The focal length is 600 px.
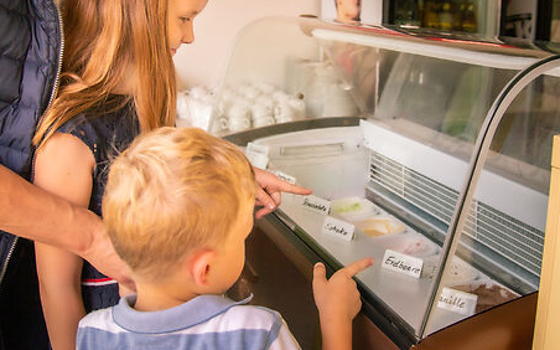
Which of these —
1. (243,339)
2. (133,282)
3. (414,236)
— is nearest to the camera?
(243,339)

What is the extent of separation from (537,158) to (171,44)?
0.91m

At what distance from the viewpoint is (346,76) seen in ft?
7.26

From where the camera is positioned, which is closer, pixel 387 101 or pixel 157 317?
pixel 157 317

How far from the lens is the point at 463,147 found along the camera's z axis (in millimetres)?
1654

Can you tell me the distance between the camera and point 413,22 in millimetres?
4294

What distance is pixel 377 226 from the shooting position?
1.65 meters

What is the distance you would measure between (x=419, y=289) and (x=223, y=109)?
1282mm

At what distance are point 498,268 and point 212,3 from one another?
322 cm

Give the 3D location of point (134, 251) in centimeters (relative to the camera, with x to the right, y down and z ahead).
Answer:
(-23, 12, 98)

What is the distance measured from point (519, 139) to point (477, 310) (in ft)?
1.65

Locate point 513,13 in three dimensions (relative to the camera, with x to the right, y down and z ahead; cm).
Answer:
(202, -140, 501)

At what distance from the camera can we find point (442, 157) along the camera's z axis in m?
1.61

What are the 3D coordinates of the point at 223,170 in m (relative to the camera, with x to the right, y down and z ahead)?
(-0.09, -0.01, 0.98)

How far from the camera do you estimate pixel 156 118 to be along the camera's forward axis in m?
1.30

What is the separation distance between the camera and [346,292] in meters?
1.20

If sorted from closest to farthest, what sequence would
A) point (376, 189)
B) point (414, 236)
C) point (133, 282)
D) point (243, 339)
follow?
point (243, 339)
point (133, 282)
point (414, 236)
point (376, 189)

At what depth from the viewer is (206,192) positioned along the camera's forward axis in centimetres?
95

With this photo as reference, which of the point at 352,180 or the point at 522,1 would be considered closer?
the point at 352,180

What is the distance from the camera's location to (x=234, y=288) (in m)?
1.71

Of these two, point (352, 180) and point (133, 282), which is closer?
point (133, 282)

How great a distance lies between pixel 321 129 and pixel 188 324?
1207mm

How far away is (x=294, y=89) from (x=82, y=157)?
1270mm
